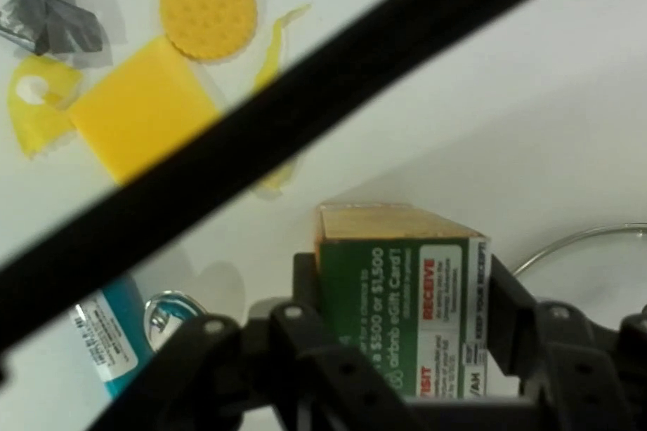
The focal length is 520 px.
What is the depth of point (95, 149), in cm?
26.5
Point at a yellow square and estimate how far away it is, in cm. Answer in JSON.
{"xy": [147, 109], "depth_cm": 26.1}
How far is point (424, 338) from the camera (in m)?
0.150
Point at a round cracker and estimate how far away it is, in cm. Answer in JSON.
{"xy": [208, 15], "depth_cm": 25.5}
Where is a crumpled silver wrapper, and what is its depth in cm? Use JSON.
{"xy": [48, 18], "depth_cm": 24.7}
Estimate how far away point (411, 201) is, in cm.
26.6
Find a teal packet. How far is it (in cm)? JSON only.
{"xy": [115, 324], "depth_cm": 24.9}
